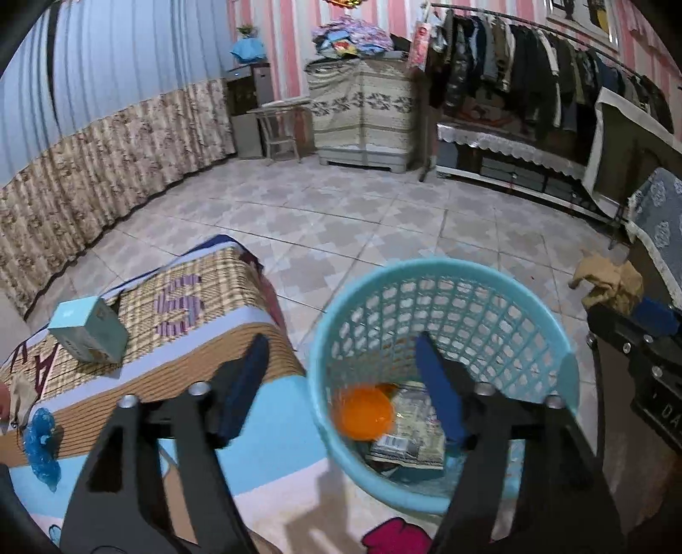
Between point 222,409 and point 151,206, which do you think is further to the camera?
point 151,206

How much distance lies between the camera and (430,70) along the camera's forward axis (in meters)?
1.31

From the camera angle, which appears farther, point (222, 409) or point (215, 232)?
point (215, 232)

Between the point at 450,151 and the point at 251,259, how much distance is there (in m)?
1.71

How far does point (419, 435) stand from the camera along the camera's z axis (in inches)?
10.73

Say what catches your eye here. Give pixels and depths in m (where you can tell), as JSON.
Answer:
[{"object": "beige scrap", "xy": [24, 394]}, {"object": "light blue mesh basket", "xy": [443, 277]}, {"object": "small teal box", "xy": [85, 330]}, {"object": "blue crinkled scrap", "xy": [41, 443]}, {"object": "low cloth-covered table", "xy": [179, 375], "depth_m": 0.201}, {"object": "orange ball", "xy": [362, 414]}]

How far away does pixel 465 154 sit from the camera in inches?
61.34

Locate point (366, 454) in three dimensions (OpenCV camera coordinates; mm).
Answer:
(32, 228, 269)

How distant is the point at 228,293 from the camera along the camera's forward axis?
0.28 meters

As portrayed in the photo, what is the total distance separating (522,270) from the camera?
96.3cm

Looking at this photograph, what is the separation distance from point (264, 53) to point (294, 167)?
53.38 inches

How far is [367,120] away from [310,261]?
117.9 centimetres

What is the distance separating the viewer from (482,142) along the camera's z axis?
1.43 meters

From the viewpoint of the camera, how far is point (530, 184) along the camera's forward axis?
142.3 cm

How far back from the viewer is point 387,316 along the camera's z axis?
297 mm

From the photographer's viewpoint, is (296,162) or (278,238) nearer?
(278,238)

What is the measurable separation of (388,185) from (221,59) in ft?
7.45

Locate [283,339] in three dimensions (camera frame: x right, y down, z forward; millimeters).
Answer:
(-58, 68, 256)
